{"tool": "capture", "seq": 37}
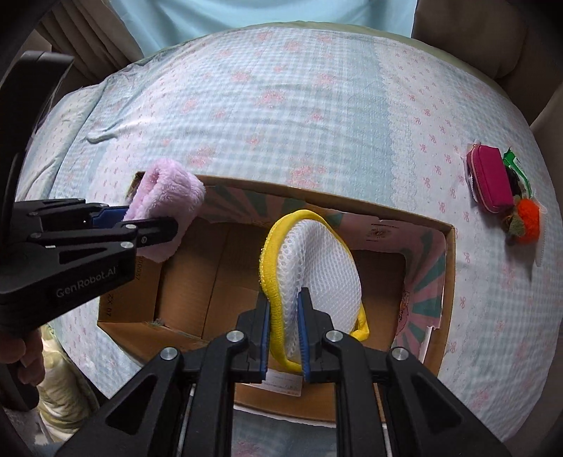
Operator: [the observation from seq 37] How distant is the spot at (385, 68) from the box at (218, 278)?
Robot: approximately 496 mm
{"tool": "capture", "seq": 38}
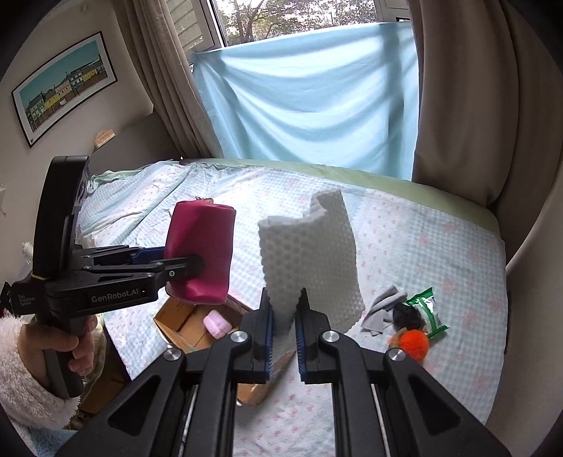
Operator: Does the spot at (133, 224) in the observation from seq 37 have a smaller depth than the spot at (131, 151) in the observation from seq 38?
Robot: yes
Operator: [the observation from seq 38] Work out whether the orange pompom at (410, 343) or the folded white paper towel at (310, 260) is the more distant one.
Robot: the orange pompom
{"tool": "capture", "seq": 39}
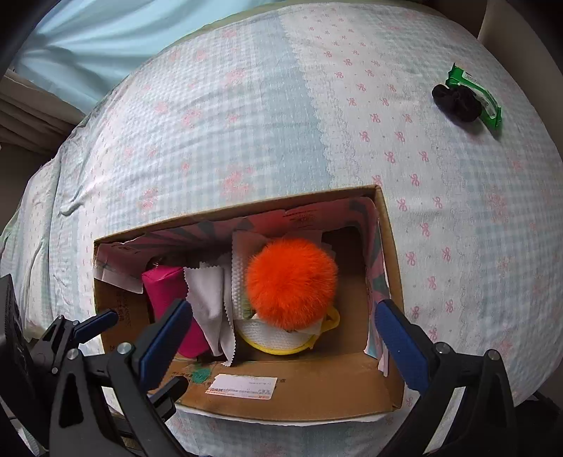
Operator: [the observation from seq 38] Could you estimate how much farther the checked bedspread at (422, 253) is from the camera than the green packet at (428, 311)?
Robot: approximately 133 mm
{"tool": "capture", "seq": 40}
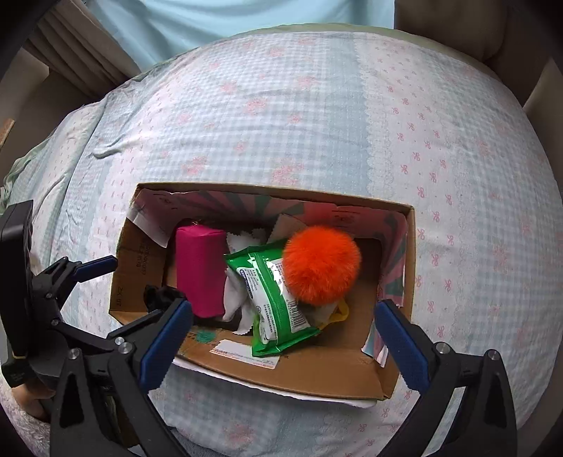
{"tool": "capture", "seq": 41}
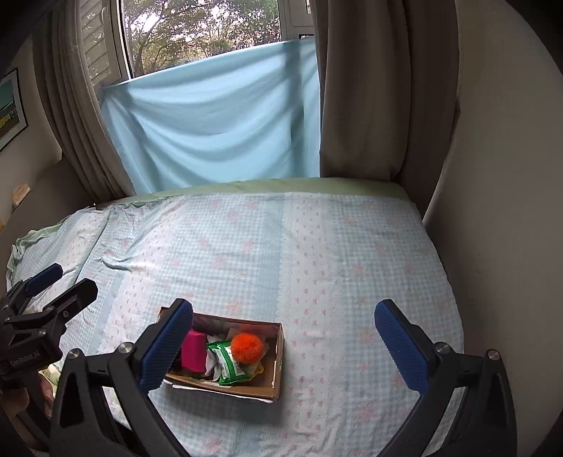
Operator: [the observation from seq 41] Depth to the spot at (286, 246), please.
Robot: approximately 697 mm
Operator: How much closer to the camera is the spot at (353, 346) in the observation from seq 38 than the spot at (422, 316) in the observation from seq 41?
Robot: 414 mm
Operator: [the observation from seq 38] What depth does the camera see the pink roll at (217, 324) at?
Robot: approximately 468 mm
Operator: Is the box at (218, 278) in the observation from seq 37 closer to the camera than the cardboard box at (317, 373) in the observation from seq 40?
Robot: no
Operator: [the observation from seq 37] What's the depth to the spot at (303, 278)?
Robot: approximately 116 mm
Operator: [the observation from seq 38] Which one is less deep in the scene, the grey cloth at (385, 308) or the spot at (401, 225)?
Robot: the grey cloth at (385, 308)
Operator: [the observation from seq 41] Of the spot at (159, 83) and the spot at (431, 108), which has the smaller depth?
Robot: the spot at (431, 108)
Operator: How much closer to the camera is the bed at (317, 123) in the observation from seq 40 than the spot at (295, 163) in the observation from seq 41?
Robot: 822 mm
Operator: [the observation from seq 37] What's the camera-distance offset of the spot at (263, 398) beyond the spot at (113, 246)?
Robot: approximately 54 mm
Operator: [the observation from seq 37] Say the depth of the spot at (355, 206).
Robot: approximately 155 mm
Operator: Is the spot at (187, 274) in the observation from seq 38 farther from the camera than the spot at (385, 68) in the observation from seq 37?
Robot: no
